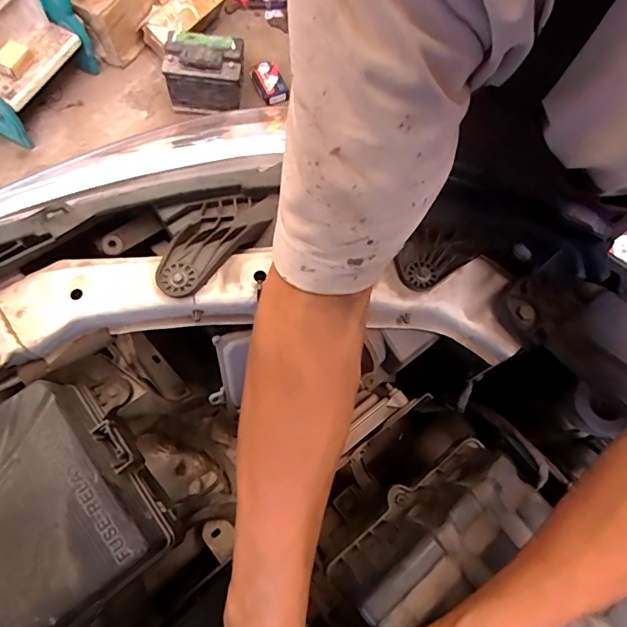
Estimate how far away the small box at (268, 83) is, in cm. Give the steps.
Edges: (260, 62), (281, 102)
Real size ≈ 16.0 cm
Size in the image = √((281 − 260)² + (102 − 62)²) = 45 px
Focal length ≈ 470 px
Depth = focal length × real size / size in the image = 470 × 16.0 / 45 = 167.1 cm
